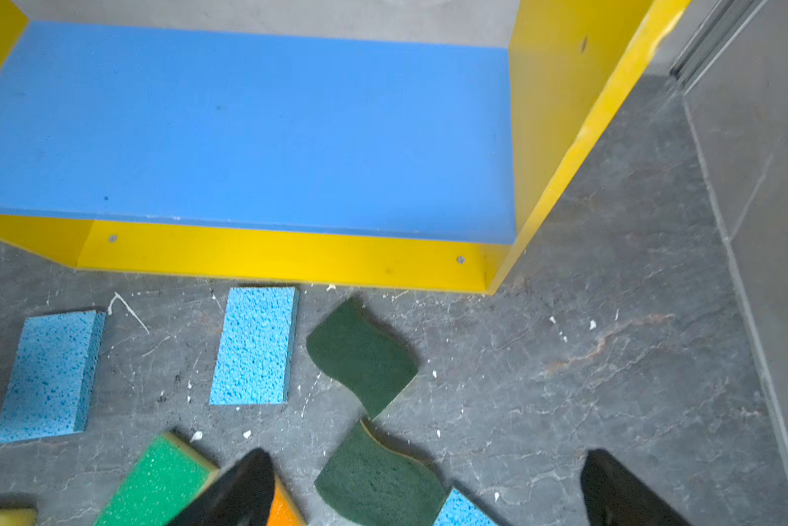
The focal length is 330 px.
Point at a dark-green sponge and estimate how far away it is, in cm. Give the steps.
Location: (353, 350)
Edges: (324, 321), (398, 393)
Size in pixels = sqrt((398 - 324)**2 + (393 - 321)**2) = 103 px
Actual size ~ 10.9 cm
Distance = focal length * actual size / size in pixels = 330 * 10.9 / 103 = 34.9 cm
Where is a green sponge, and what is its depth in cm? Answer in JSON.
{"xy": [382, 490], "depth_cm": 31.4}
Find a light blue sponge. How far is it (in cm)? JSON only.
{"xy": [60, 340], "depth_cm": 36.7}
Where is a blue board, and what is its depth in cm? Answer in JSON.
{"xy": [343, 136], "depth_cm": 29.8}
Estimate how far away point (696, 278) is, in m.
0.414
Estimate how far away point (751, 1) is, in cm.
44.3
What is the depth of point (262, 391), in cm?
35.0
